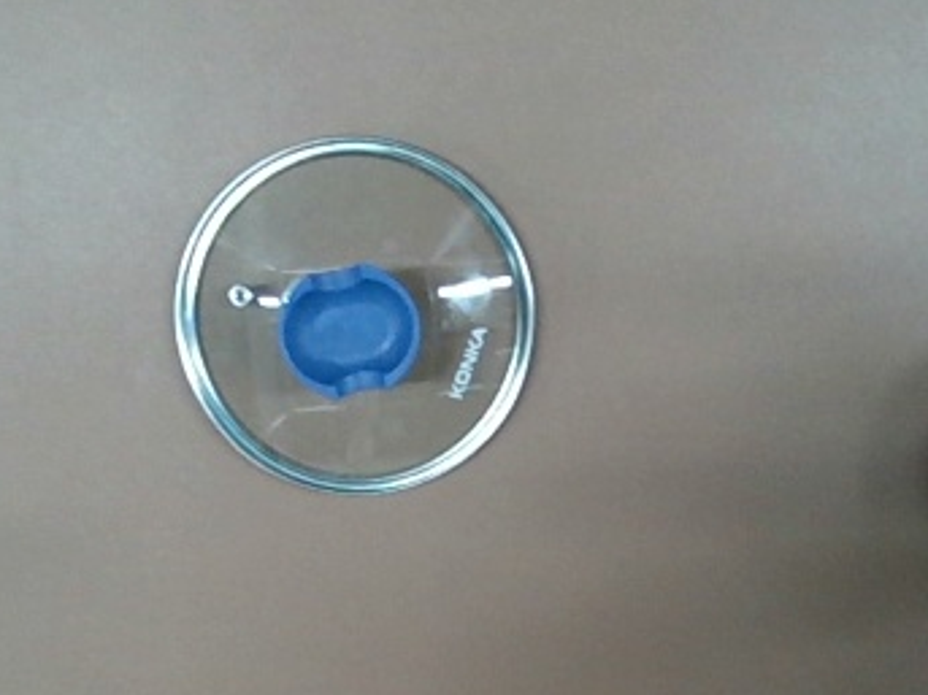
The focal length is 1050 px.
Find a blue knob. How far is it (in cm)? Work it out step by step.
Pixel: (353, 320)
Endpoints: (283, 346), (418, 316)
Apparent size = sqrt((418 - 283)^2 + (346 - 316)^2) = 138 px
True size: about 6.1 cm
Distance from the camera = focal length * true size / apparent size = 1050 * 6.1 / 138 = 46.4 cm
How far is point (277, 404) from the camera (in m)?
0.526
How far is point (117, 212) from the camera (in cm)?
50.2
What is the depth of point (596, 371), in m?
0.525
